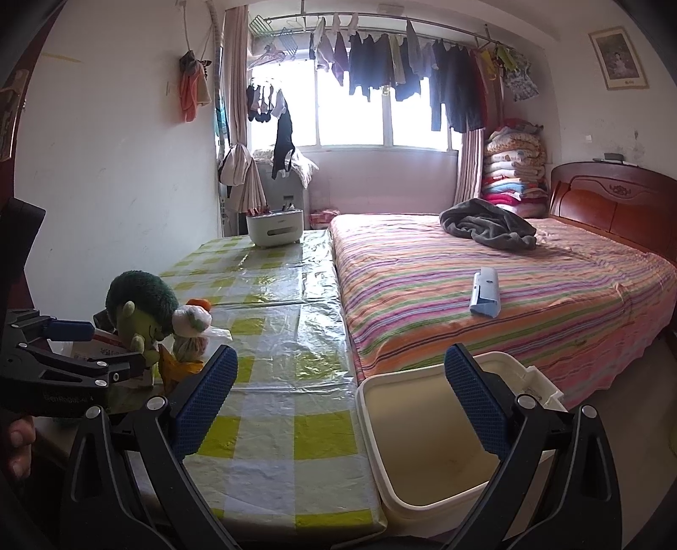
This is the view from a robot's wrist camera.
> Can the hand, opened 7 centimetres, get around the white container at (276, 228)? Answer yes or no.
No.
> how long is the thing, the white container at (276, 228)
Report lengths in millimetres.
204 millimetres.
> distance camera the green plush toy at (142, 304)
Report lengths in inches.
9.7 inches.
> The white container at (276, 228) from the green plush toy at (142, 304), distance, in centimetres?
67.7 centimetres.
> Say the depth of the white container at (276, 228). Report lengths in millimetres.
891 millimetres.
